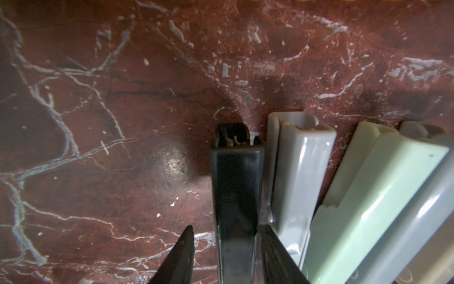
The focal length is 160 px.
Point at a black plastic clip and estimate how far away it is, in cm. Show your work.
Position in the image: (235, 187)
Endpoints: (213, 202), (259, 204)
Span in pixels = √((259 - 213)² + (204 - 202)²) = 46 px
Actual span ≈ 2.5 cm
Distance from the camera = focal length · actual span / span in pixels = 160 · 2.5 / 46 = 8.7 cm
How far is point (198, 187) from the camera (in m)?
0.12
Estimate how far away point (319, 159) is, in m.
0.08
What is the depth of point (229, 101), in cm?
10.0
